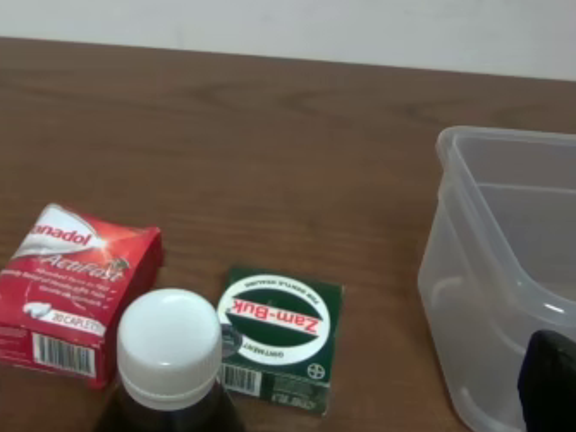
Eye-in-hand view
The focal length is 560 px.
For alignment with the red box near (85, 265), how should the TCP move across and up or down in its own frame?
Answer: 3.1 inches left; 3.8 inches down.
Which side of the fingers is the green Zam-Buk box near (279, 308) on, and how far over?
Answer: 0.7 inches right.
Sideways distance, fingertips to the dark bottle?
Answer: 0.8 inches left.
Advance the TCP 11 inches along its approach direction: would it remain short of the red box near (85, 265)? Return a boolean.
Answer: False
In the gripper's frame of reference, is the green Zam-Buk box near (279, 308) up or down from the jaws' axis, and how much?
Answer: 4.5 inches down.
